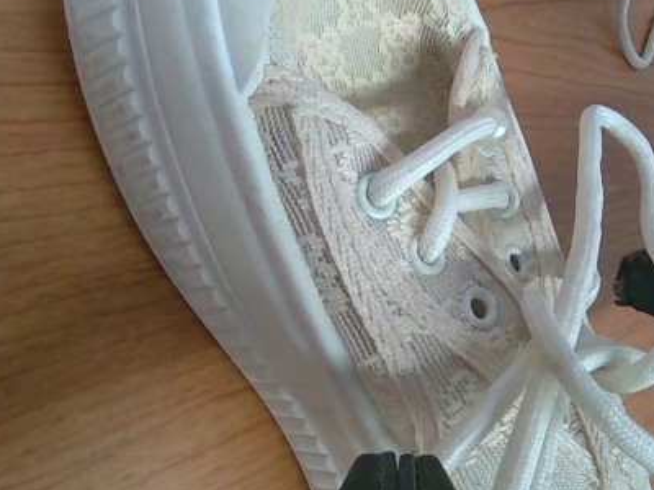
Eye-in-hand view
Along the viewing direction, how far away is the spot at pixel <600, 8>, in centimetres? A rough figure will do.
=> 29 centimetres.
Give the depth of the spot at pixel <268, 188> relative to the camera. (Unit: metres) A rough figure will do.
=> 0.11 metres.
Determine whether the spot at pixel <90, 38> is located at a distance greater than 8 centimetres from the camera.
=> Yep.
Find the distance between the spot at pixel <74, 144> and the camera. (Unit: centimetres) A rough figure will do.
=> 14 centimetres.
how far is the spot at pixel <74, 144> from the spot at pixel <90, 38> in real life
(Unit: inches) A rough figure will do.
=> 1 inch.
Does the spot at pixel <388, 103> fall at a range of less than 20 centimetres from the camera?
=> Yep.
